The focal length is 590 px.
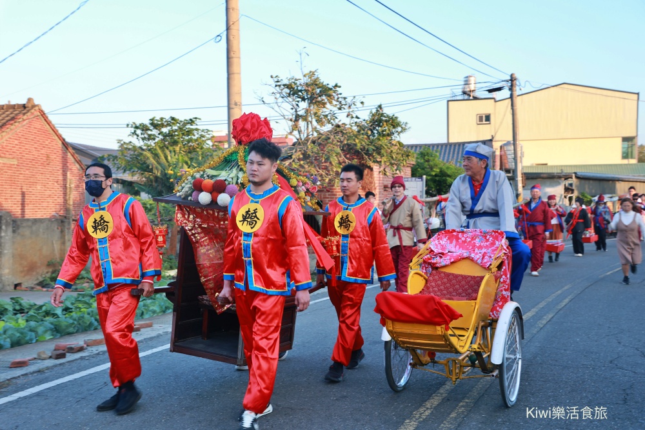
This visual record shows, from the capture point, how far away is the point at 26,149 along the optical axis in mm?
17672

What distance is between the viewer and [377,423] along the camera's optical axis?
4145 millimetres

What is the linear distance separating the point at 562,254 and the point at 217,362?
50.6 feet

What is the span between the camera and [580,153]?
47406 millimetres

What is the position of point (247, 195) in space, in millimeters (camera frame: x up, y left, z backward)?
(141, 549, -4324)

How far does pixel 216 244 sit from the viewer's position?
5105 mm

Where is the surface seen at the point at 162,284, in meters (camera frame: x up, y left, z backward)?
(-1.37, 3.13, -11.61)

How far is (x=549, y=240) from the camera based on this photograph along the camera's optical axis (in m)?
16.0

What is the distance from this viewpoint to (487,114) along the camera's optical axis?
46375 millimetres

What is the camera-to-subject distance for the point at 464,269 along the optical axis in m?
4.98

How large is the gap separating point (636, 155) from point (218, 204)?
4990 centimetres

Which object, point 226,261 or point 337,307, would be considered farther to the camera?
point 337,307

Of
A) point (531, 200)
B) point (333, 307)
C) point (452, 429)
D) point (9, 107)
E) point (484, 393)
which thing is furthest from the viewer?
point (9, 107)

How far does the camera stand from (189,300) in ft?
17.0

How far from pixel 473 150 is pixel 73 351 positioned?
4.57m

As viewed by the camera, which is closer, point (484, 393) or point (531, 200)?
point (484, 393)

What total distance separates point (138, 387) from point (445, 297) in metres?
2.69

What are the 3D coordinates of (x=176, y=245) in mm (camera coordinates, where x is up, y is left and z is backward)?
(-829, 3911, -15836)

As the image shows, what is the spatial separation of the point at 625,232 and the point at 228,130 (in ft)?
26.2

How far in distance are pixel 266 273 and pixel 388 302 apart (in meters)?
0.88

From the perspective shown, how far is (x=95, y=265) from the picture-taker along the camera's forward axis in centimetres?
452

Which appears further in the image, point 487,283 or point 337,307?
point 337,307

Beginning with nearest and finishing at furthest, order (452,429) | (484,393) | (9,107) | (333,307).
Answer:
(452,429) → (484,393) → (333,307) → (9,107)
